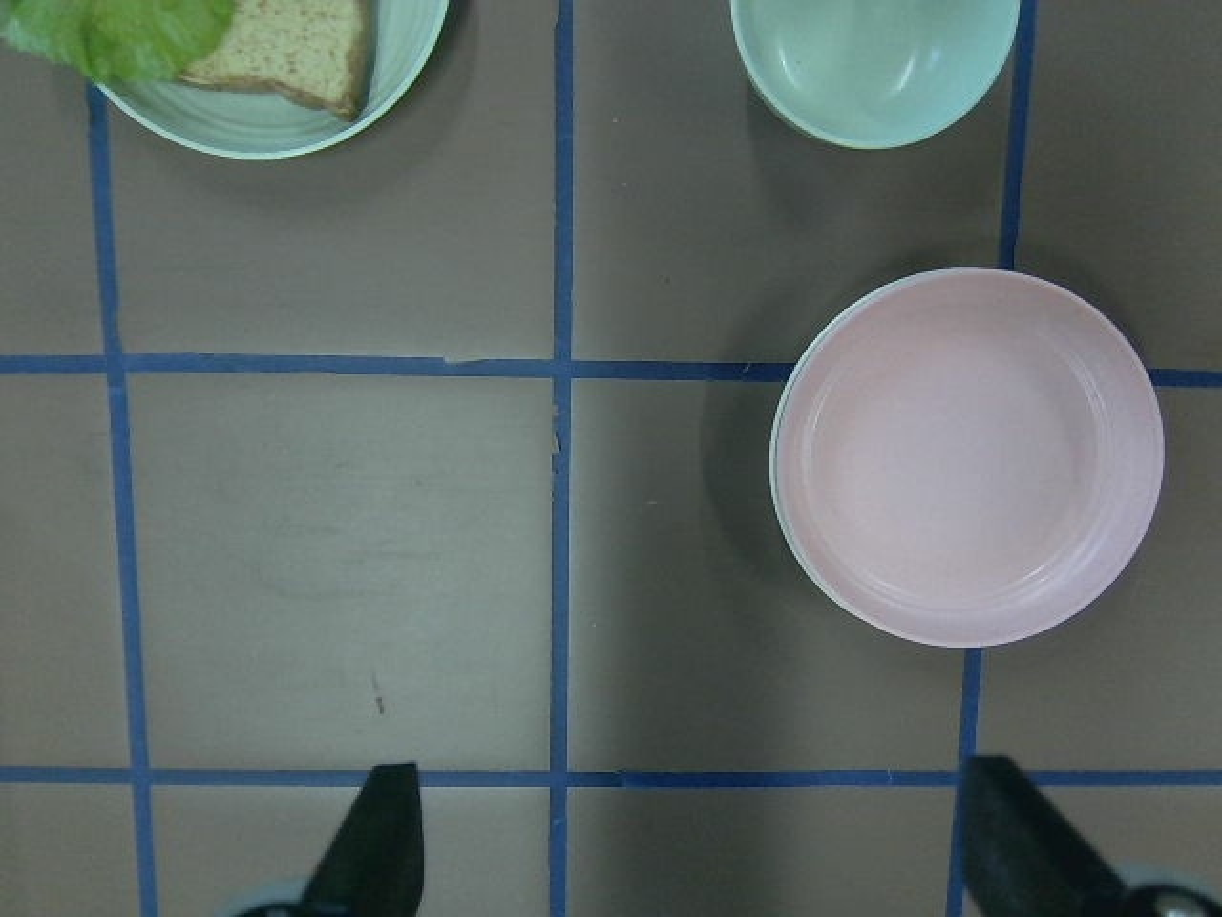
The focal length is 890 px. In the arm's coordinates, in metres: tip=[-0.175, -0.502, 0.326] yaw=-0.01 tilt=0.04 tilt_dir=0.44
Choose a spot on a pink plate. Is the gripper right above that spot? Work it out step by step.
Pink plate: at (969, 425)
Spot straight below the gripper: (620, 507)
Offset right in the picture ≈ 0.193 m
Offset up in the picture ≈ 0.043 m
Picture right, in the arm's axes = (cos(yaw), sin(yaw)) = (cos(-0.01), sin(-0.01)) = (1.000, -0.010)
Picture up, in the arm's axes = (-sin(yaw), cos(yaw)) = (0.010, 1.000)
Move = offset right × picture right + offset up × picture up = 0.193 × (1.000, -0.010) + 0.043 × (0.010, 1.000) = (0.193, 0.041) m
Target = tip + move = (-0.175, -0.502) + (0.193, 0.041) = (0.018, -0.461) m
Distance to move = √(0.193² + 0.041²) = 0.197 m
Lined up (within 0.02 m)? 0.197 ≥ 0.02, so no
